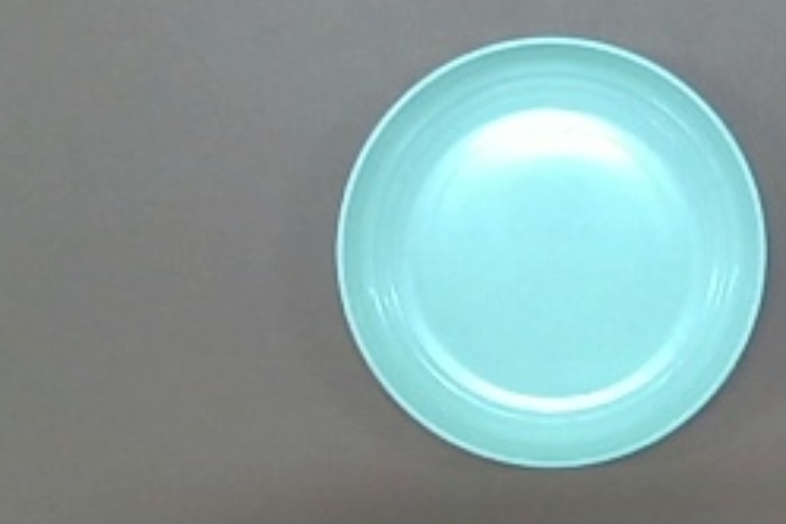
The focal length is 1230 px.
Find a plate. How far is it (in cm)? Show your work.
Position in the image: (550, 228)
Edges: (339, 252), (765, 252)
Apparent size = 765 - 339 = 426 px
Actual size ≈ 19.5 cm
Distance from the camera = focal length · actual size / apparent size = 1230 · 19.5 / 426 = 56.3 cm
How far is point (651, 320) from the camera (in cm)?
58.1
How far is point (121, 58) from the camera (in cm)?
57.7
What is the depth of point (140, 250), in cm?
58.8
